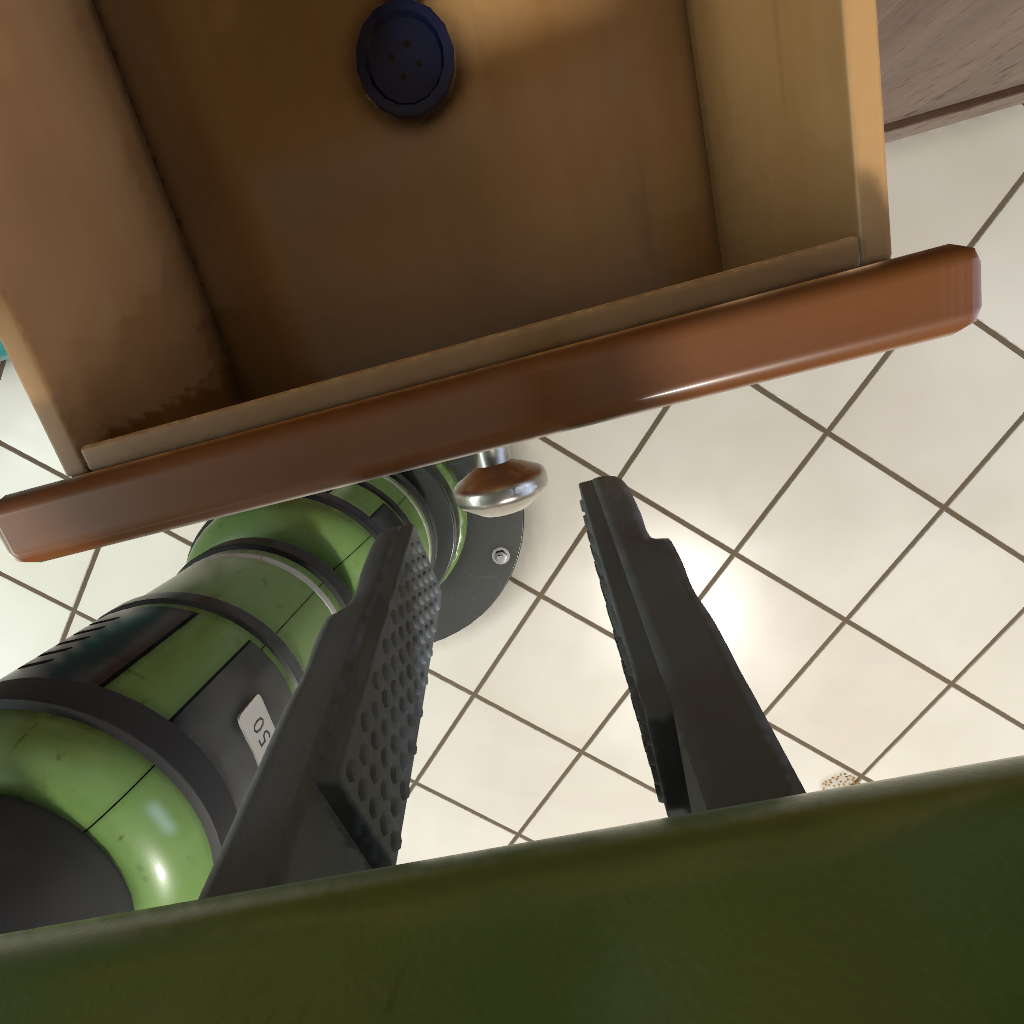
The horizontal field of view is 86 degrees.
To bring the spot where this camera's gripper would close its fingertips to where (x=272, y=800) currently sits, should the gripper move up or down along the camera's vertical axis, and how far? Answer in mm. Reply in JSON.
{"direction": "down", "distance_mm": 35}

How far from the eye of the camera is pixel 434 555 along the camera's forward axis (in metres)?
0.657

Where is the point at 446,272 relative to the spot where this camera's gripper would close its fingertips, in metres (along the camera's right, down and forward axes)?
(-0.020, -0.082, 0.035)

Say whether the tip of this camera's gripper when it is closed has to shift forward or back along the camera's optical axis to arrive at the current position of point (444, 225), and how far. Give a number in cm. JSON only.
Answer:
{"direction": "forward", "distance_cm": 3.1}

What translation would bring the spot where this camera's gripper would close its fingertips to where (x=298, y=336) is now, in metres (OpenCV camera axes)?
(-0.073, -0.063, 0.043)

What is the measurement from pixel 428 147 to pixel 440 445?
0.413ft

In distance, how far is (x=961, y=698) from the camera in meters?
0.857

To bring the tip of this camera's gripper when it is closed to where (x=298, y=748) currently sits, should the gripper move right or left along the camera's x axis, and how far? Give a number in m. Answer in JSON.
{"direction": "left", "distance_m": 0.029}

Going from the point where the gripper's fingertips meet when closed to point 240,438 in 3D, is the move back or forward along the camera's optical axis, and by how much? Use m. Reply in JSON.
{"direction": "back", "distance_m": 0.044}

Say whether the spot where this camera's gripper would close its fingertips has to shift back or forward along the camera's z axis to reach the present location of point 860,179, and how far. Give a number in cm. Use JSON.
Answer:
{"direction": "back", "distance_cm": 4.3}

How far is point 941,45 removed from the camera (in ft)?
1.208

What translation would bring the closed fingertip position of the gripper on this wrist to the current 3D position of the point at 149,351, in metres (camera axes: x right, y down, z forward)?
(-0.101, -0.047, 0.008)

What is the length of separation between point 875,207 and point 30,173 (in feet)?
0.611

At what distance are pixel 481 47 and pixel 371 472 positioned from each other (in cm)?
14.7

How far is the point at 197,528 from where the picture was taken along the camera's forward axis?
82.8 cm

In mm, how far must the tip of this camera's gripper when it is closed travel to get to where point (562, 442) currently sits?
635

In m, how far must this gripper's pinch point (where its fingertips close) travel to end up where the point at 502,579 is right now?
0.642

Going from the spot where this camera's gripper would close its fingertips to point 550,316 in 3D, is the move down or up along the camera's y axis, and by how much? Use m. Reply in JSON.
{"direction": "up", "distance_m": 0.068}

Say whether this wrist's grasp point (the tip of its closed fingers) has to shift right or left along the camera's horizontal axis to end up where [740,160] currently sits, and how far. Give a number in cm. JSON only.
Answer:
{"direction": "right", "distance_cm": 6.4}

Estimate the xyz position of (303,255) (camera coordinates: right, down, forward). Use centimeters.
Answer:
(-7.0, -8.6, 18.2)
